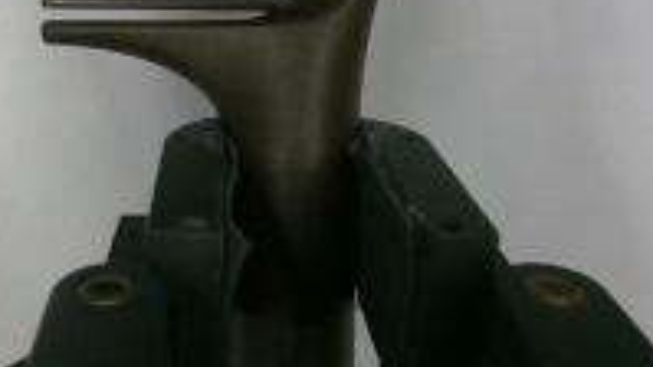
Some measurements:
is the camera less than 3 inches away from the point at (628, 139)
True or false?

false

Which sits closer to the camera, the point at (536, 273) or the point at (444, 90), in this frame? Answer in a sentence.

The nearer one is the point at (536, 273).

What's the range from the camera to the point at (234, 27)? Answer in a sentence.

The camera is 3.3 inches from the point at (234, 27).

